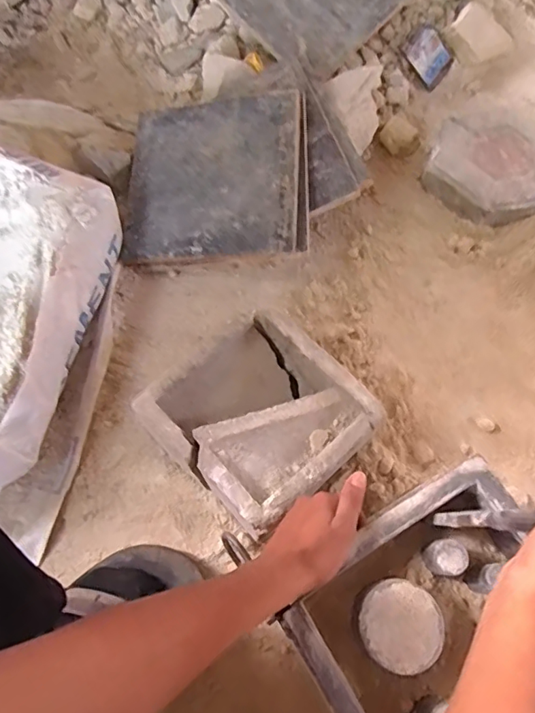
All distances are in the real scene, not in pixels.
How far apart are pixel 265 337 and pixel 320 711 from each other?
0.41 metres

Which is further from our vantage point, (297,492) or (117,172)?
(117,172)

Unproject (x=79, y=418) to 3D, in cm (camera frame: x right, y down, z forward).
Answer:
(-23.9, 7.9, 64.8)

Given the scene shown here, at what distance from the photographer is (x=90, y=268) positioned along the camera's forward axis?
2.131ft

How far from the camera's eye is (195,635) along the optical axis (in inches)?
13.03

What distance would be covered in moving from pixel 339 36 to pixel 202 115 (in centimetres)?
28.2

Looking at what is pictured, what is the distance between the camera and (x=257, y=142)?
0.73 m

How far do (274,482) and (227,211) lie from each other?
37.6 cm

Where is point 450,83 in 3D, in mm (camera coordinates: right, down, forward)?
(316, -471, 877)

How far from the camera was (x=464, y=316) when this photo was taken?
0.71m

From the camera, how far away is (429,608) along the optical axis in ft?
1.50

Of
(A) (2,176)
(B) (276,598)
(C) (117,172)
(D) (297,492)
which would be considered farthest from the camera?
(C) (117,172)

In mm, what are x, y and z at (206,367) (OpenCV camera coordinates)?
(-72, 12, 598)

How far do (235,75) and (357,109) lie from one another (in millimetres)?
198

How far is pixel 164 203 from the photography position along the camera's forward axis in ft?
2.36

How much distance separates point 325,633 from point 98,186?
59.8 cm

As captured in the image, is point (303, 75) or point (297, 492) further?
point (303, 75)

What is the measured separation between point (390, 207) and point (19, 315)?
1.787 ft

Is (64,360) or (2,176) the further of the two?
(2,176)

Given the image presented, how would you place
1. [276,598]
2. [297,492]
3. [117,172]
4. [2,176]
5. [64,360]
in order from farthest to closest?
[117,172]
[2,176]
[64,360]
[297,492]
[276,598]

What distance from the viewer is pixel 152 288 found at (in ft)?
2.44

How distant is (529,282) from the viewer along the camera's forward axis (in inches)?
28.31

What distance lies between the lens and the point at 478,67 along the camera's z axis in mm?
877
